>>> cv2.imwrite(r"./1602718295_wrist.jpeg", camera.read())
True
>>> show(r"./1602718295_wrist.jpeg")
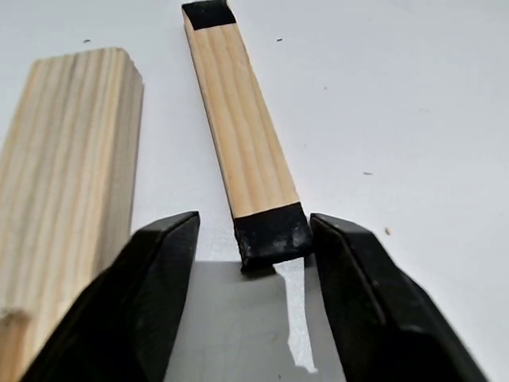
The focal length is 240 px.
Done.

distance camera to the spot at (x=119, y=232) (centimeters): 10.2
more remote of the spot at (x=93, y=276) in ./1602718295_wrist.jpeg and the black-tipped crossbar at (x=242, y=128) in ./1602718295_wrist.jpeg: black-tipped crossbar at (x=242, y=128) in ./1602718295_wrist.jpeg
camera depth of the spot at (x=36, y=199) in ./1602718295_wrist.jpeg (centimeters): 9.7
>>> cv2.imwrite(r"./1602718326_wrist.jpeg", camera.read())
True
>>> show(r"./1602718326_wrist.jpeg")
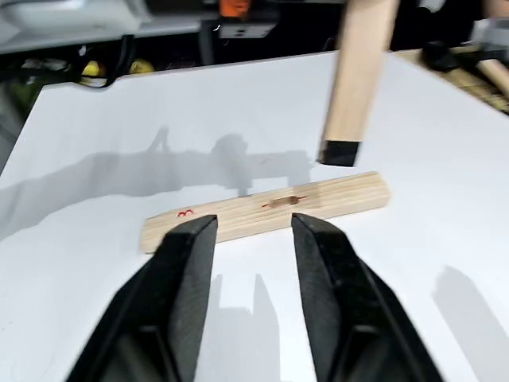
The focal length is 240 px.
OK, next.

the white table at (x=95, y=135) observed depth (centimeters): 33.3
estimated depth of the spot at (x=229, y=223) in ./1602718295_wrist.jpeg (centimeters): 11.3
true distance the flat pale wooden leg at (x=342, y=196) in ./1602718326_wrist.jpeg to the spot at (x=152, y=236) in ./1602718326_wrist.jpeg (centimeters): 18.4
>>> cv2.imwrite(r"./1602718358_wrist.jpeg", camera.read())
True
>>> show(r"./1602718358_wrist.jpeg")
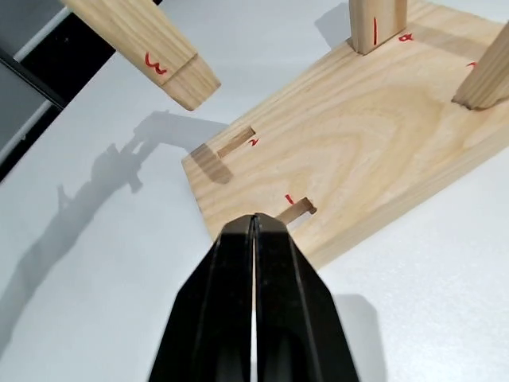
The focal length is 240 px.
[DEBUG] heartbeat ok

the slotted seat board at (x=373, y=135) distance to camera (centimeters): 15.0
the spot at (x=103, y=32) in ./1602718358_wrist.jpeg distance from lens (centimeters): 12.2
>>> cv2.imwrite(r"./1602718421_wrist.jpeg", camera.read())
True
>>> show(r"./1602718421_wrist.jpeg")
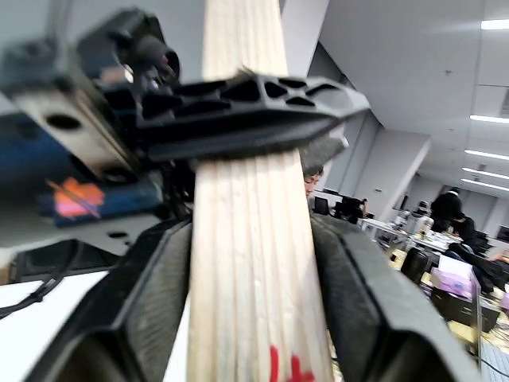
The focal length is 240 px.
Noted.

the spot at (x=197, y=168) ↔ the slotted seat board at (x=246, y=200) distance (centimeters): 2.2
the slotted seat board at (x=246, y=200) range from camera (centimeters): 8.5
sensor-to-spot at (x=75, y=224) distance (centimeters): 9.1
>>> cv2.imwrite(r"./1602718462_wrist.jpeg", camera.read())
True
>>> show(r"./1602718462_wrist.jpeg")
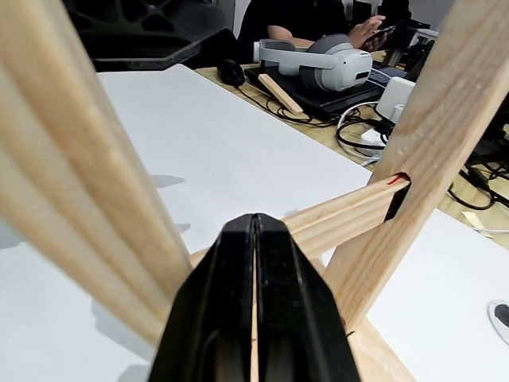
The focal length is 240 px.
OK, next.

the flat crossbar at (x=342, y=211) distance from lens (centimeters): 12.4
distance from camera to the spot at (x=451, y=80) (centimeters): 11.0
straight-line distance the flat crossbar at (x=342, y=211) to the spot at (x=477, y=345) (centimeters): 22.6
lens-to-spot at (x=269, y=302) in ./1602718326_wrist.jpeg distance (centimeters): 19.1
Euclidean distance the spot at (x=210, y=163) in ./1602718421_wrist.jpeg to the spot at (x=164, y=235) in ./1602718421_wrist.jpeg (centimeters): 3.2
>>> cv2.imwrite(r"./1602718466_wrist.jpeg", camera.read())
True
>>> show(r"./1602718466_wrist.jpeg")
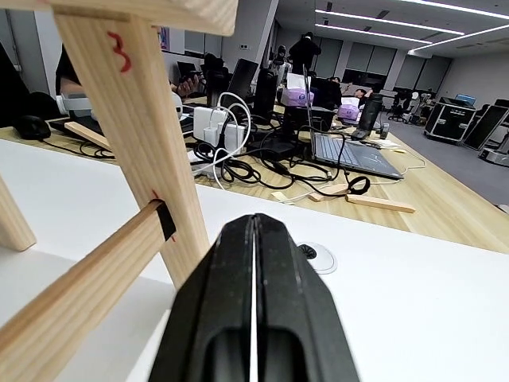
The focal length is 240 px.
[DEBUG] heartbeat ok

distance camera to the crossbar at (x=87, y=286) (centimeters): 9.2
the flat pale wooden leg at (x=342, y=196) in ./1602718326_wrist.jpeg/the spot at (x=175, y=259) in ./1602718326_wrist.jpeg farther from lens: flat pale wooden leg at (x=342, y=196) in ./1602718326_wrist.jpeg
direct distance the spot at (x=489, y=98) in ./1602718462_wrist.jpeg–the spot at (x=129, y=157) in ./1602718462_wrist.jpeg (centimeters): 14.4
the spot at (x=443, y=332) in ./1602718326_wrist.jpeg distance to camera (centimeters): 17.6
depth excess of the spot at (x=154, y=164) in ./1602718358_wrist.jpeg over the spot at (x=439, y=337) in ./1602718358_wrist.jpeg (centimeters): 17.0
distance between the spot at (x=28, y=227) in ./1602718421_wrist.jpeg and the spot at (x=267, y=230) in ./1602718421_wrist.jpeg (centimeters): 9.9
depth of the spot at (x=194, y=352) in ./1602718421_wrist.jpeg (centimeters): 6.8
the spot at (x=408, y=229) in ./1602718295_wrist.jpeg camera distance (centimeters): 10.7
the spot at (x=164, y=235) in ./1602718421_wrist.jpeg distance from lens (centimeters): 7.1
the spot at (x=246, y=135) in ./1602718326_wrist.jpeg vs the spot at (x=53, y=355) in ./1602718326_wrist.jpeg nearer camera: spot at (x=53, y=355) in ./1602718326_wrist.jpeg
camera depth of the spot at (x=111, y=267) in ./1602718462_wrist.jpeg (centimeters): 7.8
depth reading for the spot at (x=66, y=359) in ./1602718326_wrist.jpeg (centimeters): 16.8
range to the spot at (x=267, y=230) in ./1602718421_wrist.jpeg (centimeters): 8.1
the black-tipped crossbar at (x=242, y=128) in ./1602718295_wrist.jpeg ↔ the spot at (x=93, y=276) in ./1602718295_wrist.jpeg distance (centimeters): 8.4
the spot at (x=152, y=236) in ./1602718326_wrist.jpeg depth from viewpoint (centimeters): 21.9
